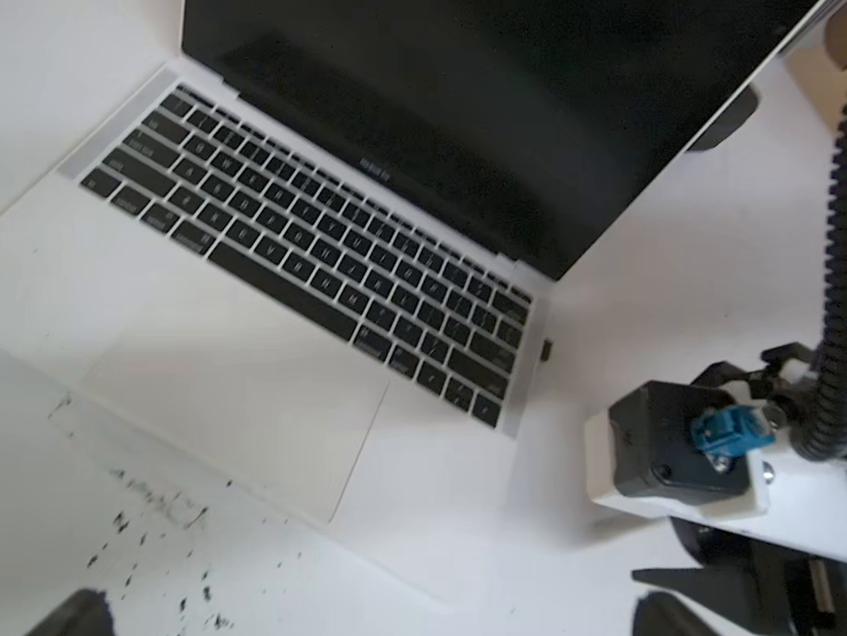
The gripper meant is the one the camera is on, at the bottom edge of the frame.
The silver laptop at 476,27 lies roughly 276 mm from the fingertips.
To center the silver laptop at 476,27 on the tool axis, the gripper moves 53 mm right and 89 mm up.
